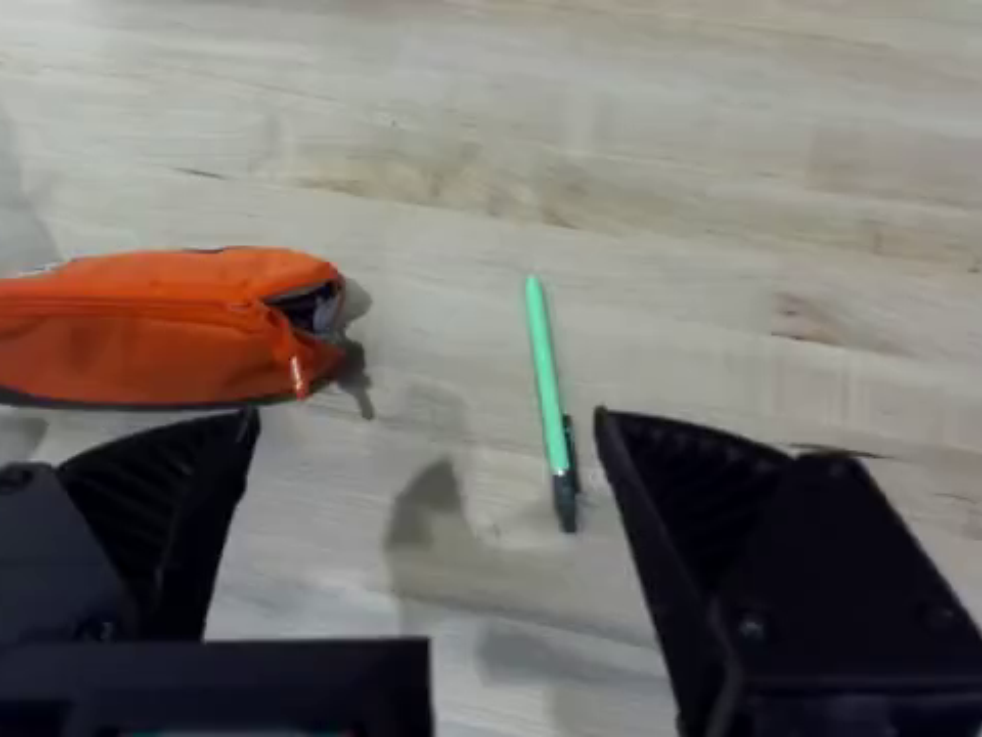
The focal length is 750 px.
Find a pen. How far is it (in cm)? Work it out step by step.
Location: (547, 400)
Opposite edges: (533, 276), (571, 533)
Apparent size = sqrt((571 - 533)^2 + (533 - 276)^2) = 260 px
True size: about 14.6 cm
Distance = focal length * true size / apparent size = 750 * 14.6 / 260 = 42.1 cm
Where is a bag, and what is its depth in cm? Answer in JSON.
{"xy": [125, 326], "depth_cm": 36.7}
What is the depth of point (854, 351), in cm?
41.4
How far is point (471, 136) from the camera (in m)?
0.463
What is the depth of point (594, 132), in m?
0.456
